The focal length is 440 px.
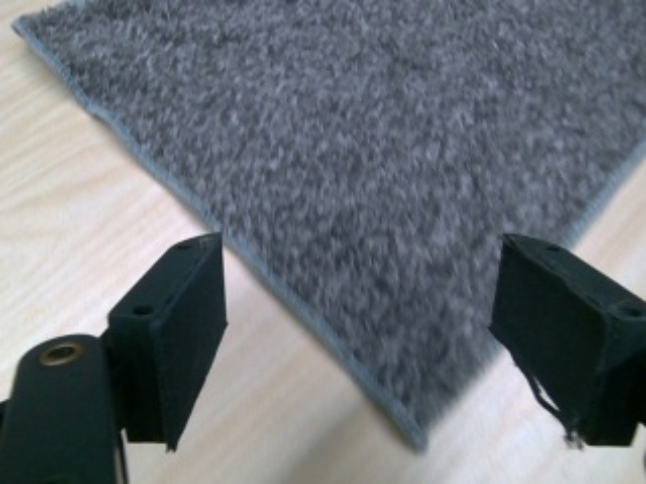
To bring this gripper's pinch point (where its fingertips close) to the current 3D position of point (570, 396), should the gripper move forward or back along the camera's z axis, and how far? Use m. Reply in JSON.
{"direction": "back", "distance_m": 0.037}

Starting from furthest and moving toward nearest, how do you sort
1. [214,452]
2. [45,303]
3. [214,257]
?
[45,303]
[214,452]
[214,257]

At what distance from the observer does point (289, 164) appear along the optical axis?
19.7 cm

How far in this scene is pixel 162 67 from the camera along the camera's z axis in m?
0.22

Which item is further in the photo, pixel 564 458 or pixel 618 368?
pixel 564 458

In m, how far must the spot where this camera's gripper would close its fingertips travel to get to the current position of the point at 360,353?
0.06

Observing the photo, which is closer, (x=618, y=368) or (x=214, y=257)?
(x=618, y=368)

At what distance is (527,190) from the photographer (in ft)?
0.63

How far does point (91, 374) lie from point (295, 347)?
4.07 inches

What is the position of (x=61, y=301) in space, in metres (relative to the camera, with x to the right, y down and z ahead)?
(-0.099, 0.023, 0.165)

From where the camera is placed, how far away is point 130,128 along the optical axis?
20.3 centimetres

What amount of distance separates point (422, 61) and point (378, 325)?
14.4 cm

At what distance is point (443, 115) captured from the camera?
21.1 centimetres

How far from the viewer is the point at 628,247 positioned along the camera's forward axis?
0.603ft

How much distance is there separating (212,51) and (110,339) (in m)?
0.20

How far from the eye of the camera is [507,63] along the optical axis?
0.754 feet

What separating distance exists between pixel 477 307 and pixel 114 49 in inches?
8.55

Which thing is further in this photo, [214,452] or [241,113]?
[241,113]

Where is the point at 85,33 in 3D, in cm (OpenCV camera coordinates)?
(-12.6, -11.1, 23.1)

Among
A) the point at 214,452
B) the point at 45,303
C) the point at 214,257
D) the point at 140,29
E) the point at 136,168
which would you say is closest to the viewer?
the point at 214,257

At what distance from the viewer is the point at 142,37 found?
0.757ft

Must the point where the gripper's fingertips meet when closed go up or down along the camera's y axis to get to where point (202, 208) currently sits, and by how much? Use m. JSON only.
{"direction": "up", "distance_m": 0.022}

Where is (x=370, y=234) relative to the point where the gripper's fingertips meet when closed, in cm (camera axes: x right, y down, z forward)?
(1.0, -1.0, 6.8)

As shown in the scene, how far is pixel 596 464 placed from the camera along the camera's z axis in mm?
146

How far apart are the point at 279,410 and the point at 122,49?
0.645 feet

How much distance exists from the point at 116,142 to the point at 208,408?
0.13 meters

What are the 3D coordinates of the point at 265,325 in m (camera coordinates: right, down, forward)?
(-0.021, 0.031, 0.163)
